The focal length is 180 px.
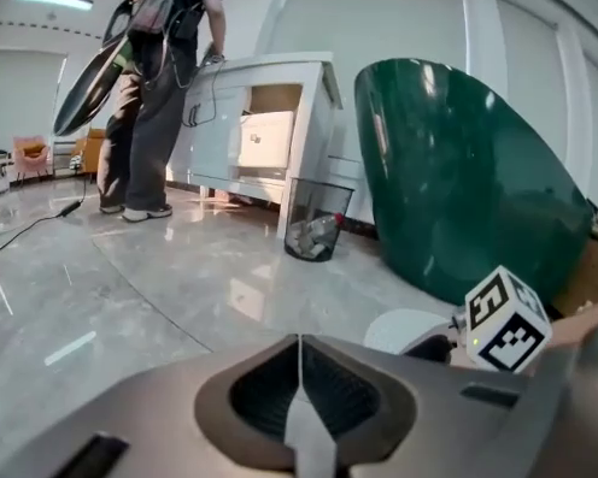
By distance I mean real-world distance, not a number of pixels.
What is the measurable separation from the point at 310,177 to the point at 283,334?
2.463ft

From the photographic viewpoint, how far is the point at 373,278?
1.887 feet

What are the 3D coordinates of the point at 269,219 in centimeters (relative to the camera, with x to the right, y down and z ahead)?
(-17.5, -11.5, 106.9)

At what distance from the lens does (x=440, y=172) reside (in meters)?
0.42

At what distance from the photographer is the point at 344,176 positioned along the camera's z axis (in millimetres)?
1060

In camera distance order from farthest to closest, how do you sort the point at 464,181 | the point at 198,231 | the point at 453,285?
the point at 198,231 → the point at 453,285 → the point at 464,181

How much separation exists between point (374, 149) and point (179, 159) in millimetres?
984

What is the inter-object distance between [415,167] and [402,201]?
0.361 ft

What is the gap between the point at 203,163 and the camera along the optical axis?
2.702ft

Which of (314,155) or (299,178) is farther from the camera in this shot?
(314,155)

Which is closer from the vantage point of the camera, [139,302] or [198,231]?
[139,302]

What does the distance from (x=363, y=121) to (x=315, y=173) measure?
1.445ft

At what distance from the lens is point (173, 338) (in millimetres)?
235

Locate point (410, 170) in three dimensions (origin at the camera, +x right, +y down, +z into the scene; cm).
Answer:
(32.8, -20.7, 47.3)

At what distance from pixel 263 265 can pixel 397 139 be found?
1.822ft

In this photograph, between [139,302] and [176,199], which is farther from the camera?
[176,199]

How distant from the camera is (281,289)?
431 millimetres

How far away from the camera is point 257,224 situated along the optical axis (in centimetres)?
91.7

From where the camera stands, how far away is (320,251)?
2.062ft

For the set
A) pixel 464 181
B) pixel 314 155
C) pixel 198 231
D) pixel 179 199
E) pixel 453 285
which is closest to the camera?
pixel 464 181

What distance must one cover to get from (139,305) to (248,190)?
0.61 meters

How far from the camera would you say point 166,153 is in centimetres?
68.7

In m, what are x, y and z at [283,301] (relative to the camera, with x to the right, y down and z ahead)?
(-0.034, 0.139, 0.390)
